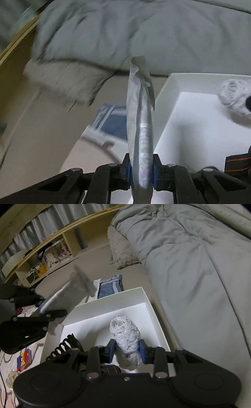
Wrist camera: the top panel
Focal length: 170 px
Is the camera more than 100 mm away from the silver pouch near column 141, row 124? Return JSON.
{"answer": true}
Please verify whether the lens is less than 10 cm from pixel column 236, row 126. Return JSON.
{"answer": false}
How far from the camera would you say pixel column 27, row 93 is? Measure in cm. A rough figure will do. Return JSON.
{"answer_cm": 91}
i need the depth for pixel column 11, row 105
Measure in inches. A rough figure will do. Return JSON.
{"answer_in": 35}
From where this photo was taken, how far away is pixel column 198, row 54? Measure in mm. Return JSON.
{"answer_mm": 291}
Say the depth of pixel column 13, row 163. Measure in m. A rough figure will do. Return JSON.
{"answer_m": 0.57}
